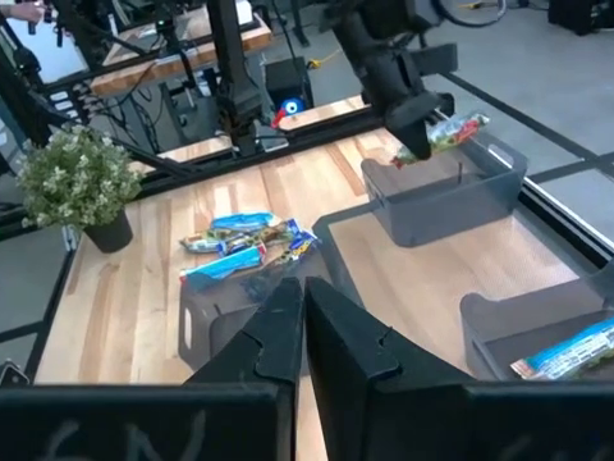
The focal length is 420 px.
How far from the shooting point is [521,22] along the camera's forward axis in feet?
11.59

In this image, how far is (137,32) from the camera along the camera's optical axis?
2160 millimetres

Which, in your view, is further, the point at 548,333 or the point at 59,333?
the point at 59,333

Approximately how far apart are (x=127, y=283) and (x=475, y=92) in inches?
105.39

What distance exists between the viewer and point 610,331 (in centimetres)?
41.8

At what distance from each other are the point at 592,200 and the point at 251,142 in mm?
1595

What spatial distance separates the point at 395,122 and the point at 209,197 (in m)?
0.44

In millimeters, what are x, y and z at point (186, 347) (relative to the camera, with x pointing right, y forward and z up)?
(-133, 449, -129)

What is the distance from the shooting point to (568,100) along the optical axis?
2.45m

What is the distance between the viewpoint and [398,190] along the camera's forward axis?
673 mm

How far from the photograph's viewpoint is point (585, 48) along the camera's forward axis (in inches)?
115.42

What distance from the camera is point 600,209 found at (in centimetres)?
175.4

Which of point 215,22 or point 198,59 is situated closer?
point 215,22

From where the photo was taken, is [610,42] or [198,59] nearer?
[198,59]

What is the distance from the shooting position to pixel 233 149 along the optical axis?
2.820 feet

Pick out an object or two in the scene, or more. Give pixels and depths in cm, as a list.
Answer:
- held bar (445, 132): 53.7 cm

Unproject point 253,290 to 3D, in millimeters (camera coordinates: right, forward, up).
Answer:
(-74, 569, -81)

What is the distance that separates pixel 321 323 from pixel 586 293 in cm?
47.0
